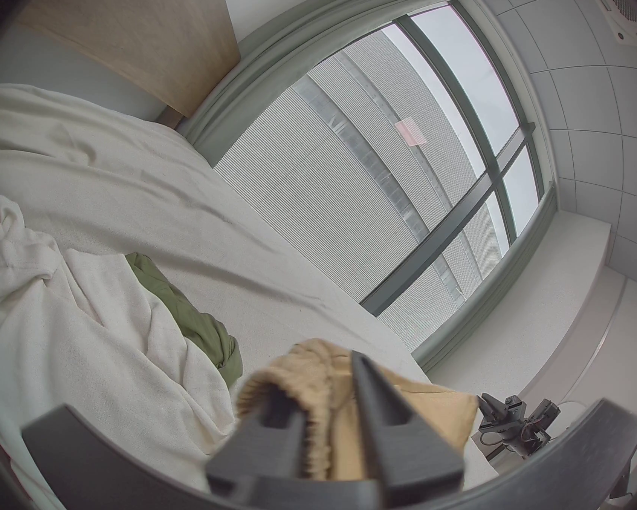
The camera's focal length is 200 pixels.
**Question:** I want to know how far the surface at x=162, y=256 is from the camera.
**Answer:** ~22.2 centimeters

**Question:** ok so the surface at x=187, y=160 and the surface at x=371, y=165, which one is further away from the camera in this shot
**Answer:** the surface at x=371, y=165

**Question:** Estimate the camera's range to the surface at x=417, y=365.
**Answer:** ~103.5 centimeters

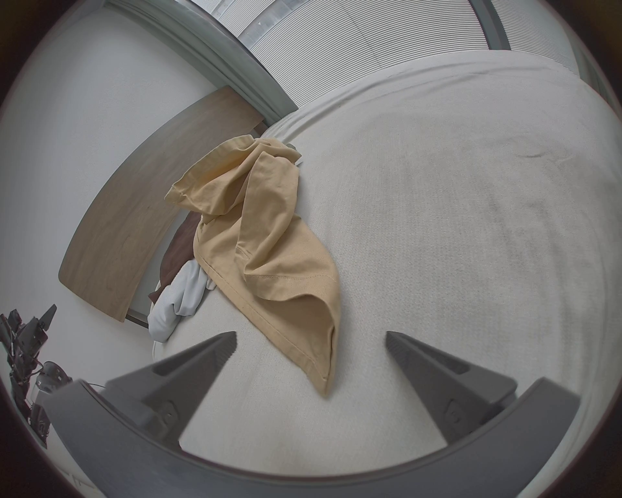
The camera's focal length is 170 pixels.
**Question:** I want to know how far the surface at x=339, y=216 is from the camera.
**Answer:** ~16.3 centimeters

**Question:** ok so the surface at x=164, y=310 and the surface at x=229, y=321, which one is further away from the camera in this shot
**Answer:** the surface at x=164, y=310

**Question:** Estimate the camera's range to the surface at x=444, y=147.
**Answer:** ~12.2 centimeters

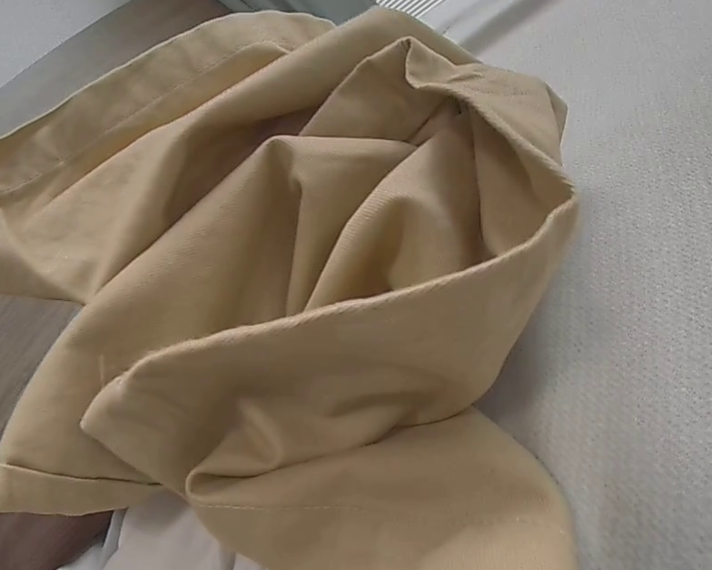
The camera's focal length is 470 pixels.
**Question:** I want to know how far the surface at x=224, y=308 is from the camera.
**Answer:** ~12.3 centimeters

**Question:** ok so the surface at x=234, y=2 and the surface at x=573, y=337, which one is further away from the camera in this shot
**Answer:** the surface at x=234, y=2

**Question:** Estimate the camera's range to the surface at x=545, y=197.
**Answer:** ~9.0 centimeters

